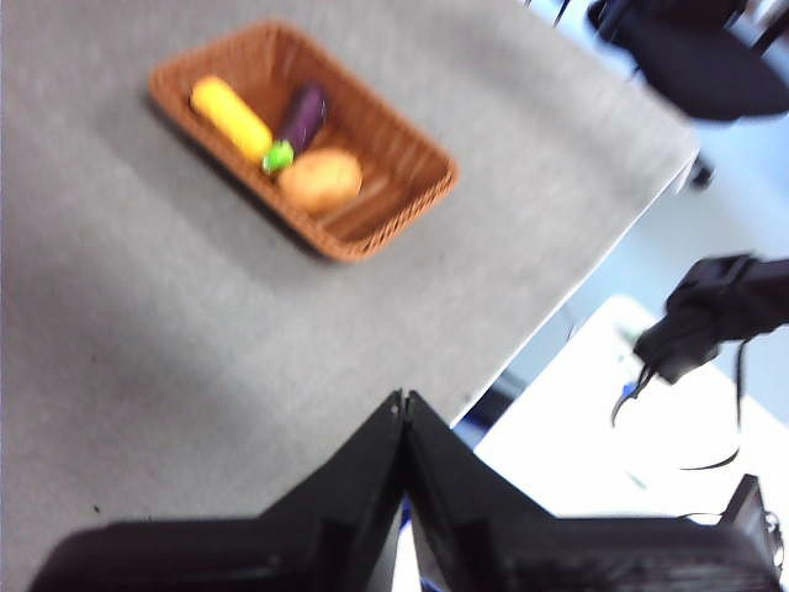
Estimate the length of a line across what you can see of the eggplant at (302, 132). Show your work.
Physical size ≈ 3.4 cm
Edges: (283, 123), (313, 138)
Apparent size = √((313 − 283)² + (138 − 123)²) = 34 px
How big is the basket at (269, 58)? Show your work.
Physical size ≈ 28.0 cm
Edges: (206, 46), (407, 224)
Apparent size = √((407 − 206)² + (224 − 46)²) = 268 px
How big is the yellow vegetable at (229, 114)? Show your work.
Physical size ≈ 10.3 cm
Edges: (196, 83), (267, 149)
Apparent size = √((267 − 196)² + (149 − 83)²) = 97 px
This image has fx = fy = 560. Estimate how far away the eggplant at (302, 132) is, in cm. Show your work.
Depth = focal length × physical size ÷ apparent size = 560 × 3.4 ÷ 34 = 56.0 cm
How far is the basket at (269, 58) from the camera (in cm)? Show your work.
Depth = focal length × physical size ÷ apparent size = 560 × 28.0 ÷ 268 = 58.5 cm
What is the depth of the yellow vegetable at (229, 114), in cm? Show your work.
Depth = focal length × physical size ÷ apparent size = 560 × 10.3 ÷ 97 = 59.5 cm
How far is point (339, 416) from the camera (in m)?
0.50
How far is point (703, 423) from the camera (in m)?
0.59
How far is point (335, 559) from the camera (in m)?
0.06
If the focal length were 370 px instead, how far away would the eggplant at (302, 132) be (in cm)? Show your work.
Depth = focal length × physical size ÷ apparent size = 370 × 3.4 ÷ 34 = 37.0 cm
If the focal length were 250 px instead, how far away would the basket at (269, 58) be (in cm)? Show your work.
Depth = focal length × physical size ÷ apparent size = 250 × 28.0 ÷ 268 = 26.1 cm
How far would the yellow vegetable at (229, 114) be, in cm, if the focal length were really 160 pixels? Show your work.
Depth = focal length × physical size ÷ apparent size = 160 × 10.3 ÷ 97 = 17.0 cm
